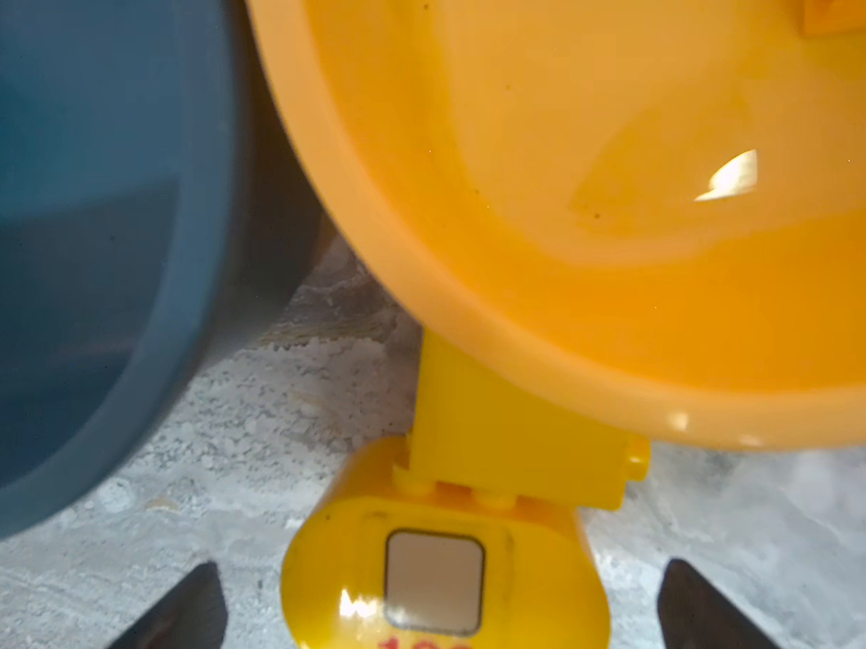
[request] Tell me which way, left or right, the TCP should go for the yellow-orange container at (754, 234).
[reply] Right.
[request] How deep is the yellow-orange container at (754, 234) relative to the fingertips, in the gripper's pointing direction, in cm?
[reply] Roughly 3.6 cm.
